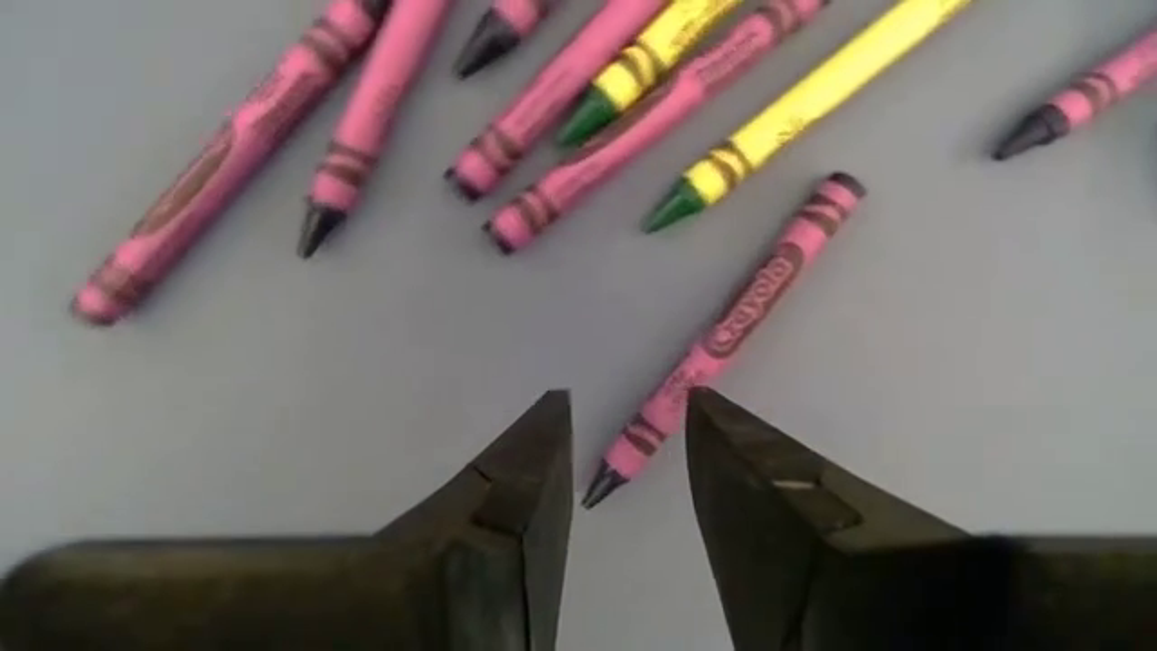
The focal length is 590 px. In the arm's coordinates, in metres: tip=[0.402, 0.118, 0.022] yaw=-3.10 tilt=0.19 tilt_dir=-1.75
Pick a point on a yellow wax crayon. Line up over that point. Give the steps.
Yellow wax crayon: pixel (680, 26)
Spot straight below the gripper: (618, 388)
Offset right in the picture ≈ 0.010 m
Offset up in the picture ≈ 0.074 m
Picture right, in the arm's axes = (cos(yaw), sin(yaw)) = (cos(-3.10), sin(-3.10)) = (-0.999, -0.042)
Picture up, in the arm's axes = (-sin(yaw), cos(yaw)) = (0.042, -0.999)
Move = offset right × picture right + offset up × picture up = 0.010 × (-0.999, -0.042) + 0.074 × (0.042, -0.999) = (-0.007, -0.074) m
Goal = tip + move = (0.402, 0.118) + (-0.007, -0.074) = (0.395, 0.044) m
Length of the move = √((-0.007)² + (-0.074)²) = 0.074 m
Lined up already (within 0.02 m)? 0.074 ≥ 0.02, so no
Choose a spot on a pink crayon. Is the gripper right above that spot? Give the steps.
Pink crayon: pixel (828, 207)
Spot straight below the gripper: (618, 388)
Offset right in the picture ≈ 0.043 m
Offset up in the picture ≈ 0.040 m
Picture right, in the arm's axes = (cos(yaw), sin(yaw)) = (cos(-3.10), sin(-3.10)) = (-0.999, -0.042)
Picture up, in the arm's axes = (-sin(yaw), cos(yaw)) = (0.042, -0.999)
Move = offset right × picture right + offset up × picture up = 0.043 × (-0.999, -0.042) + 0.040 × (0.042, -0.999) = (-0.041, -0.042) m
Goal = tip + move = (0.402, 0.118) + (-0.041, -0.042) = (0.361, 0.076) m
Length of the move = √((-0.041)² + (-0.042)²) = 0.059 m
Lined up (within 0.02 m)? 0.059 ≥ 0.02, so no
